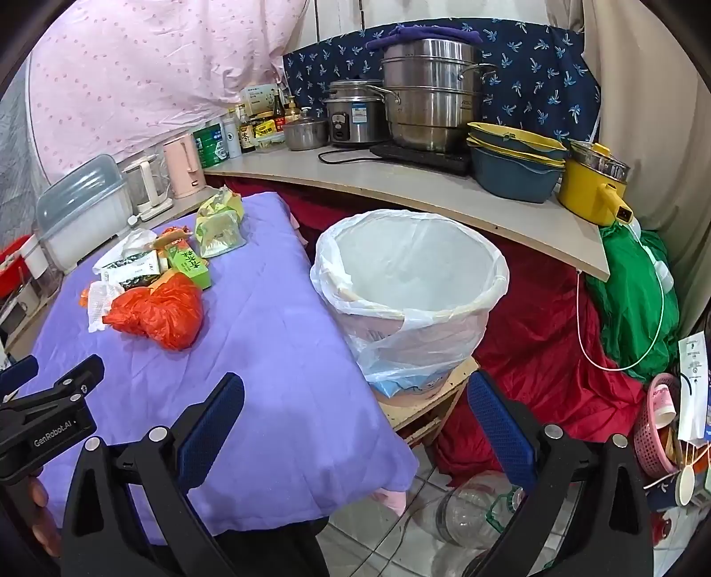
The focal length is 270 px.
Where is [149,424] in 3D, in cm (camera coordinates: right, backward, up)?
(-21.7, -20.4, -13.1)

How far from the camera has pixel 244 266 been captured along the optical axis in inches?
16.03

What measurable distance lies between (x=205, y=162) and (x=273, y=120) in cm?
36.8

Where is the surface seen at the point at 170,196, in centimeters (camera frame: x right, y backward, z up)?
(-72.6, -83.9, 39.7)

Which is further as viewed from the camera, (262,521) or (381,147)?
(381,147)

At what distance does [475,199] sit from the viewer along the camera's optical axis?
48.1 centimetres

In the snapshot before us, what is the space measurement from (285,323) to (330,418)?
13.1cm

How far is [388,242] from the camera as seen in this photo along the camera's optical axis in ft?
1.549

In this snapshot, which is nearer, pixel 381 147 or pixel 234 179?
pixel 381 147

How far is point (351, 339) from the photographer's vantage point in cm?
33.3

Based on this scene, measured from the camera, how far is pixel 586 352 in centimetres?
45.4

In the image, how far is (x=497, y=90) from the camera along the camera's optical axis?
0.651 metres

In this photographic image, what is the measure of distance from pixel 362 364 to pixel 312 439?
13.1 centimetres

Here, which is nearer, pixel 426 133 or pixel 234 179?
pixel 426 133

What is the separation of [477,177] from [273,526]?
69.1 cm

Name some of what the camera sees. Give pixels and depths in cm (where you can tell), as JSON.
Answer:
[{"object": "yellow pot", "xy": [591, 187]}, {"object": "clear jug", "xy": [471, 511]}, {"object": "orange bag", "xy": [155, 313], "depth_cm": 25.0}, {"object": "curved counter", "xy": [400, 178], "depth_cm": 57.4}, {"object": "white bag", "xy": [413, 284], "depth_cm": 51.5}]

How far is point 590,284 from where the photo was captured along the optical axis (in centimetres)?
45.4

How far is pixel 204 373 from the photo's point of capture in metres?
0.258
